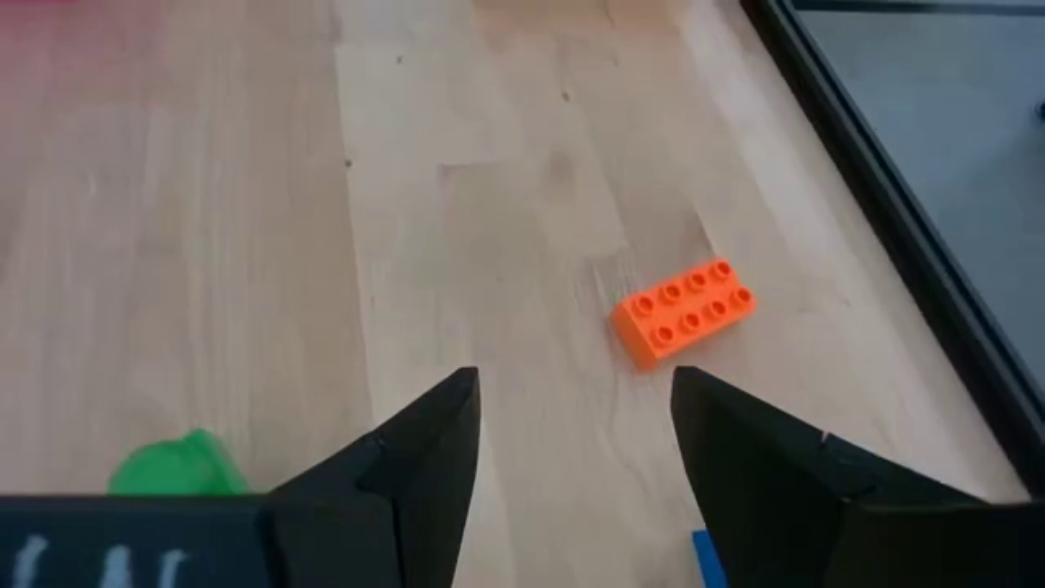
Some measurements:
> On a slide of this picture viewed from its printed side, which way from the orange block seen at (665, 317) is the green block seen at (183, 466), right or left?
left
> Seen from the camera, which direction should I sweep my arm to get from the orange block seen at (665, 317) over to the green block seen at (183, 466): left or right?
left
